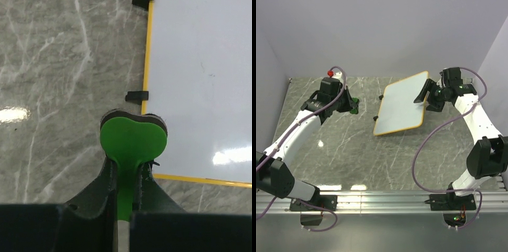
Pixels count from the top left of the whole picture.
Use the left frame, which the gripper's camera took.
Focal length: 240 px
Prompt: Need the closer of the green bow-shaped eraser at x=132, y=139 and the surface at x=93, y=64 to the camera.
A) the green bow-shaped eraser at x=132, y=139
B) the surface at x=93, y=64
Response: A) the green bow-shaped eraser at x=132, y=139

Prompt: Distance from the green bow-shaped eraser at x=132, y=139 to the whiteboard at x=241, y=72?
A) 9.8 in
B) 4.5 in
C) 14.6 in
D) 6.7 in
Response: A) 9.8 in

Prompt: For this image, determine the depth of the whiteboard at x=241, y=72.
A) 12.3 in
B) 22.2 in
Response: A) 12.3 in

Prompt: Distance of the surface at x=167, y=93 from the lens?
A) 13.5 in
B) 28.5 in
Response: A) 13.5 in

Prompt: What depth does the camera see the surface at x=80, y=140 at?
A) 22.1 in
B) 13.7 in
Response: B) 13.7 in

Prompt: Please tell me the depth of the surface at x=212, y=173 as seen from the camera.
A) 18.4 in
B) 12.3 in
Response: B) 12.3 in

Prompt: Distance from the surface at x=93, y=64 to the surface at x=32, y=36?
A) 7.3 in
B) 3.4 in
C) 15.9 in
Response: B) 3.4 in

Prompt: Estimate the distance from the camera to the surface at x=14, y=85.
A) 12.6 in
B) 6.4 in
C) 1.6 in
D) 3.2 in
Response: A) 12.6 in

